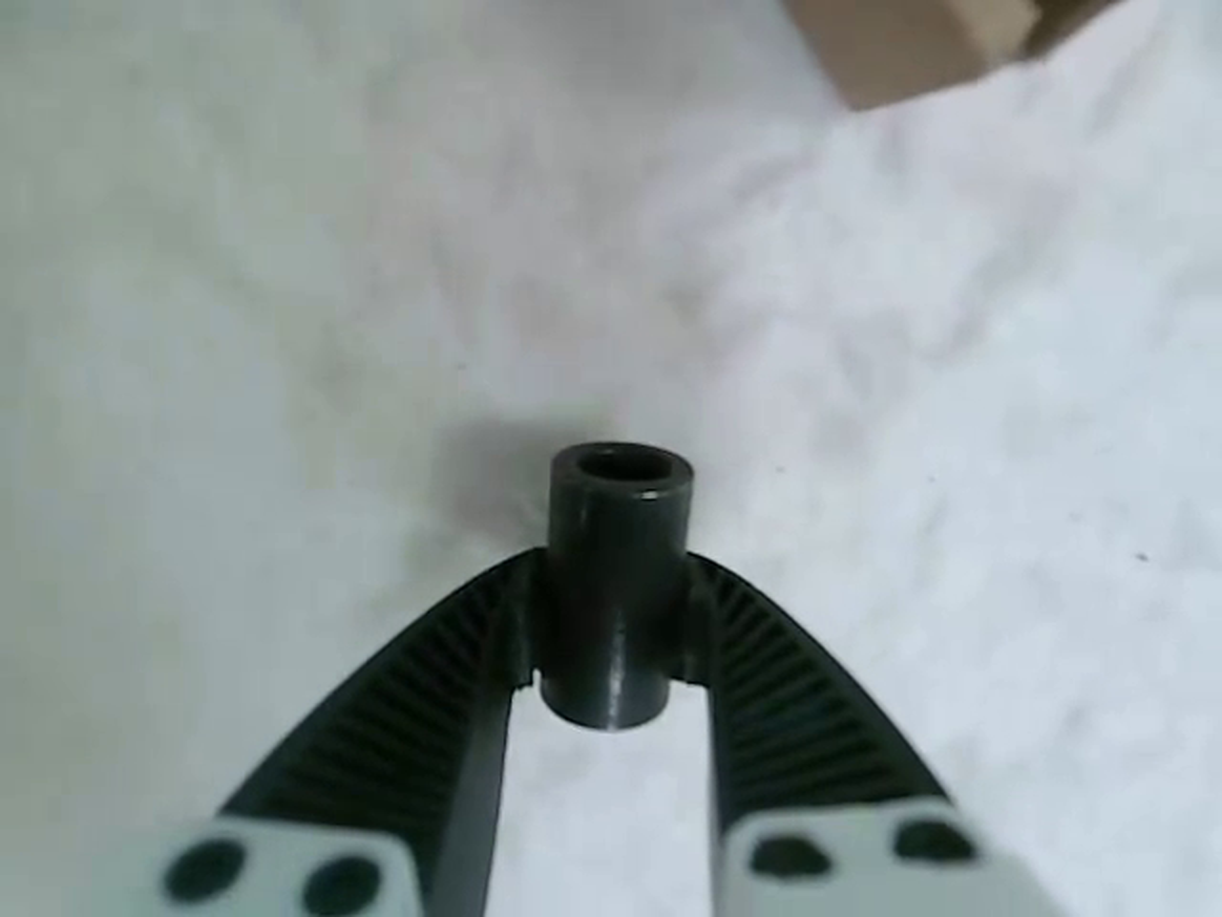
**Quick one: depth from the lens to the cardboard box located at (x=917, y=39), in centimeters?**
The cardboard box located at (x=917, y=39) sits about 8.7cm away.

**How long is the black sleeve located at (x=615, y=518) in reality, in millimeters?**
That's around 39mm.

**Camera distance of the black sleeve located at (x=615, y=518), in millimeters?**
Close to 106mm.

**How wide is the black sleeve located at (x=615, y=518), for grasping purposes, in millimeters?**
roughly 17mm

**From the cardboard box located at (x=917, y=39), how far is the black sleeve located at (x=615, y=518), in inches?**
Roughly 2.4in in a straight line.

